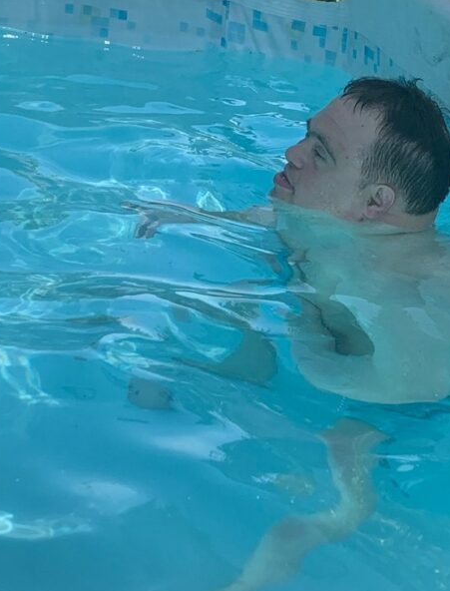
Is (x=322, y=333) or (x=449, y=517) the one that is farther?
(x=322, y=333)

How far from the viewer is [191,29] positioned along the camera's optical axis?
5.85 meters

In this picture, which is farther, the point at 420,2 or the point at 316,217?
the point at 420,2

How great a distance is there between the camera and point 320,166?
319 centimetres

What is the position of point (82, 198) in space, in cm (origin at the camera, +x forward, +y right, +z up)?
(366, -43, 30)

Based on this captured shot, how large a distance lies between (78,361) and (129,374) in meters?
0.12

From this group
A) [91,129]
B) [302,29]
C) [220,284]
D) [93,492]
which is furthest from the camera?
[302,29]

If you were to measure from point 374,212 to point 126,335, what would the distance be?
801mm

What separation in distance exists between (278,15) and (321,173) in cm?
274

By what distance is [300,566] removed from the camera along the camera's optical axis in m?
2.03

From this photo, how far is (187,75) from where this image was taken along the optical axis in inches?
210

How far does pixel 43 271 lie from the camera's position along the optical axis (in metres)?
3.10

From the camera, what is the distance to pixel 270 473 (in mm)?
2303

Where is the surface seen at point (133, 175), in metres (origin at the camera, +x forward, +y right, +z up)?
(3.97, -0.30, 0.40)

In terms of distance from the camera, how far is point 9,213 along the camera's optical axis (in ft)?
11.4

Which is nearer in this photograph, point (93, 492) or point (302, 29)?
point (93, 492)

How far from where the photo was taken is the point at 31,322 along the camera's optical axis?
2798mm

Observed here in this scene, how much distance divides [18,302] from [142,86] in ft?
7.64

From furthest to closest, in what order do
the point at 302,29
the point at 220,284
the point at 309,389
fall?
1. the point at 302,29
2. the point at 220,284
3. the point at 309,389

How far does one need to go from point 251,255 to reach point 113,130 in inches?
50.5

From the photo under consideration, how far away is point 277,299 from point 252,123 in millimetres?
1865

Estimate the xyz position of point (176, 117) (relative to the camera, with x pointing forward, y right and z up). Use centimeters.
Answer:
(464, -19, 69)

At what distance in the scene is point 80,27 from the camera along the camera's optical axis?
19.0 ft
